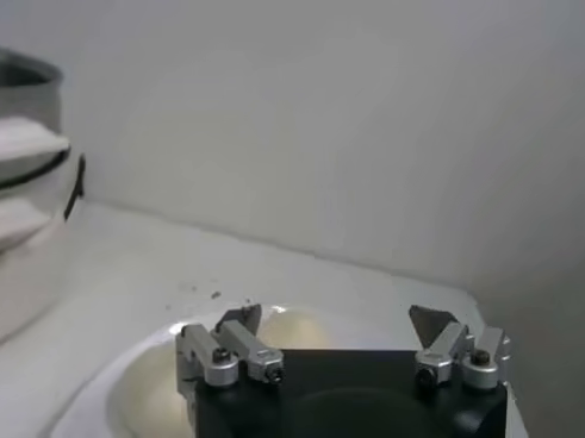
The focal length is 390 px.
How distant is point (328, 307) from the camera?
47.2 cm

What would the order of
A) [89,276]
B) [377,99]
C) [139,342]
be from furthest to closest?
[377,99] > [89,276] > [139,342]

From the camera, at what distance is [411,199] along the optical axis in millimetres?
529

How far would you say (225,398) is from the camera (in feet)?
0.461

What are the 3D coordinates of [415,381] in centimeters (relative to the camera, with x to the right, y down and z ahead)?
(4.7, 6.3, 14.6)

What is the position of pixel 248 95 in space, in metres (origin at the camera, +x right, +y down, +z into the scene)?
(-0.058, -0.166, 0.530)

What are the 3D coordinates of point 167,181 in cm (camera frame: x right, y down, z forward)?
(-18.8, -5.7, 60.3)

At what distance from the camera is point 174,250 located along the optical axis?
0.504 metres

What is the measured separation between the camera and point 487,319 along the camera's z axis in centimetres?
57.1

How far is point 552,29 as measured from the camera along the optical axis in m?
0.406

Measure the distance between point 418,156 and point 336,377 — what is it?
1.333 ft

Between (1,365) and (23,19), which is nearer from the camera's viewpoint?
(1,365)

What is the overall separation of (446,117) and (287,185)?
23.2 cm

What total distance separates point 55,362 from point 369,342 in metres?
0.303

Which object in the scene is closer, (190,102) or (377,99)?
(377,99)

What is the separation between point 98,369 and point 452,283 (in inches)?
18.18

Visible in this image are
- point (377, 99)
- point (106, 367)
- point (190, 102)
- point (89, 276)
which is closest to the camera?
point (106, 367)

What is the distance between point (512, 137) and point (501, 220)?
0.374 feet

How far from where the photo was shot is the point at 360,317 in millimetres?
470

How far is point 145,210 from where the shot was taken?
58.2 cm

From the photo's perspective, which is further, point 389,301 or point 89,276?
point 389,301

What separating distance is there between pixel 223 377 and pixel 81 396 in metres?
0.207

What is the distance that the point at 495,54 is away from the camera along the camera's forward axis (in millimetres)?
428
